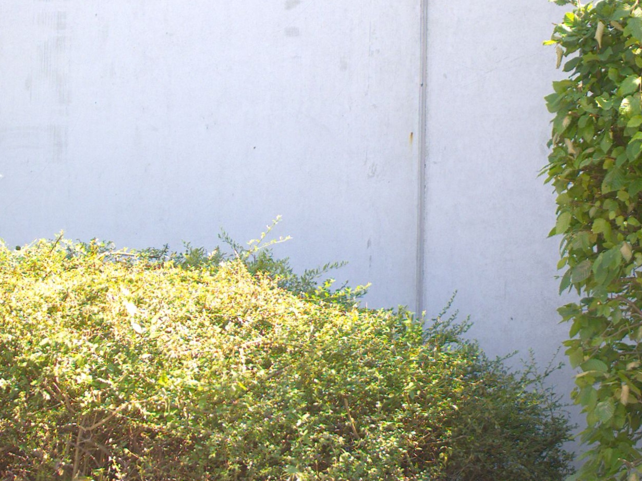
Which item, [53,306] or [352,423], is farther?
[53,306]

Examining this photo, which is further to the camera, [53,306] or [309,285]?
[309,285]

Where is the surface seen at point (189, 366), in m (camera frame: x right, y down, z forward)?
(-0.38, 0.36, 5.19)

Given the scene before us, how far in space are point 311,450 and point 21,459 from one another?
85cm

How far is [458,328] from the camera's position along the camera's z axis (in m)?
7.28

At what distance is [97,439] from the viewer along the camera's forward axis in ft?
16.5

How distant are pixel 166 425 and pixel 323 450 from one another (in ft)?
1.60

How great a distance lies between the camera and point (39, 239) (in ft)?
27.9

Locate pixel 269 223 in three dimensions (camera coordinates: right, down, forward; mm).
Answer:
(-224, -73, 7853)

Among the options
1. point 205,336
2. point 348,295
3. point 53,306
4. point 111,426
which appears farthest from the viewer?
point 348,295

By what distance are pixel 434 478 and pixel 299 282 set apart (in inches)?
85.6

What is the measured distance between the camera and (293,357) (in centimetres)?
539

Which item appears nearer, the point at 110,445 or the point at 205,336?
the point at 110,445

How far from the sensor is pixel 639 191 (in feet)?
14.4

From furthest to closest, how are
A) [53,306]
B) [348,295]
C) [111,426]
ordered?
[348,295] > [53,306] > [111,426]

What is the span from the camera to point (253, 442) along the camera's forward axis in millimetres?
4922

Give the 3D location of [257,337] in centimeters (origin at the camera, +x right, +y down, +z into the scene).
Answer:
(-19, 30, 546)

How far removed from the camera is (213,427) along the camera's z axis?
4.98 m

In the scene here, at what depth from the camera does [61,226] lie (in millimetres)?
8433

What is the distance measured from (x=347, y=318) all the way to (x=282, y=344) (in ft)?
2.31

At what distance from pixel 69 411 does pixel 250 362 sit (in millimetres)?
553

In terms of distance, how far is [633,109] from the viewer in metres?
4.55

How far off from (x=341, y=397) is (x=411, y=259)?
2227 millimetres
